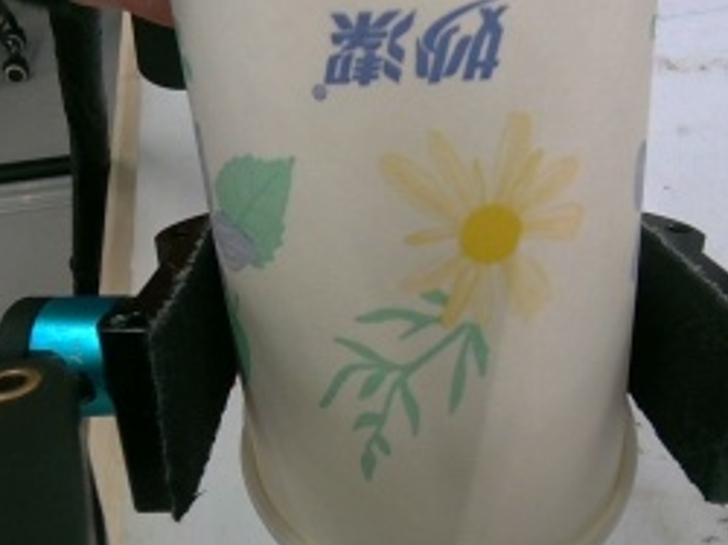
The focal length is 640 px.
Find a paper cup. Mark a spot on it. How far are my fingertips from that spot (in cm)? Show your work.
Where the fingertips would meet: at (422, 327), depth: about 11.2 cm
Paper cup: at (417, 77), depth: about 6.7 cm
Ahead = object depth - fingertip depth = 6.7 - 11.2 = -4.5 cm
Right of the fingertips: about -0.4 cm
Down from the fingertips: about -2.9 cm
Total distance = sqrt(ahead^2 + right^2 + down^2) = sqrt((-4.5)^2 + (-0.4)^2 + (-2.9)^2) = 5.4 cm
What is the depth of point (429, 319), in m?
0.076
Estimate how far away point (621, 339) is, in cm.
9.0
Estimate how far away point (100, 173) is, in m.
0.295
